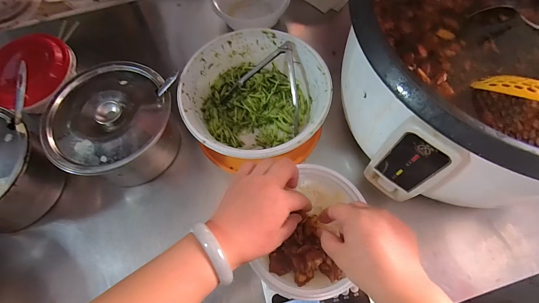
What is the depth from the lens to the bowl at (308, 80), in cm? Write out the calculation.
Opposite edges: (176, 93), (332, 93)
Actual size across the line of sight ≈ 27.2 cm
Size in the image = 332 − 176 = 156 px
Focal length ≈ 290 px
Depth = focal length × actual size ÷ size in the image = 290 × 27.2 ÷ 156 = 50.6 cm
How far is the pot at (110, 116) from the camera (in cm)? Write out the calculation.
Opposite edges: (39, 131), (180, 131)
Actual size across the line of sight ≈ 24.0 cm
Size in the image = 180 − 39 = 141 px
Depth = focal length × actual size ÷ size in the image = 290 × 24.0 ÷ 141 = 49.4 cm
